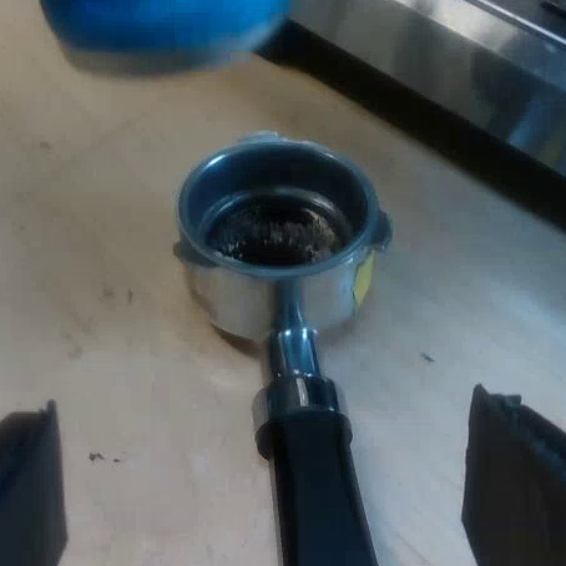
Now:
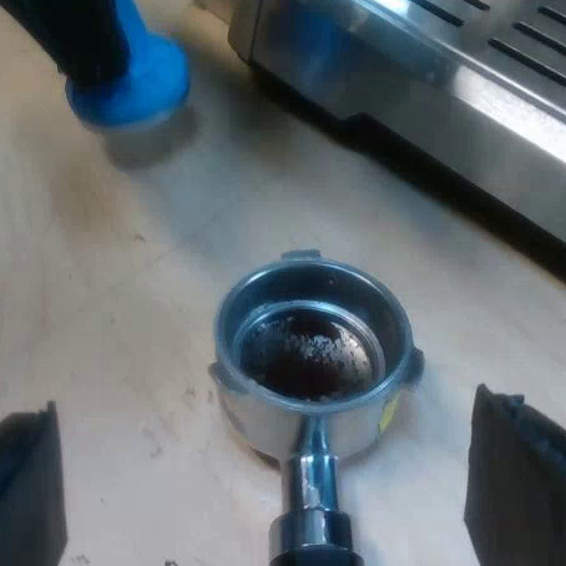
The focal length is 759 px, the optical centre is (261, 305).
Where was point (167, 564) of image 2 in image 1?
[92, 456]
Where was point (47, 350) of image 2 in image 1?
out of view
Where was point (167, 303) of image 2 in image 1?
[79, 209]
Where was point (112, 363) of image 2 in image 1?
[23, 269]
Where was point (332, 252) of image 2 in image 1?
hidden
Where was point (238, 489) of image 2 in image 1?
[164, 383]
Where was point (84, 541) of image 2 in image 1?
hidden
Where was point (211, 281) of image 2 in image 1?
[124, 186]
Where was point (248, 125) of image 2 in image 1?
hidden
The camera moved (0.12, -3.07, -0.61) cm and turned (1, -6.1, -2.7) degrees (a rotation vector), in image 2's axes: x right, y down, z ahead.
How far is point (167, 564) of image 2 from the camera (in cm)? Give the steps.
Match in image 1: (92, 456)
Lens distortion: small
With the camera's turn undone = (92, 456) rotated by (-1, 6.1, 2.7) degrees = (168, 461)
Parallax in y = 461 − 564 = -103 px
Pixels from centre = 461 − 305 = 156 px
Depth = (focal length × move down − pixels from centre × move ahead) / parallax = (759 × (-3.07) − 156 × (-0.61)) / (-103) = (-2330.13 − (-95.16)) / (-103) = -2234.97 / (-103) = 21.7 cm
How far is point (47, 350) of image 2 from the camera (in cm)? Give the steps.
Match in image 1: out of view, so can't triangulate
Depth by eye ≈ 26.8 cm
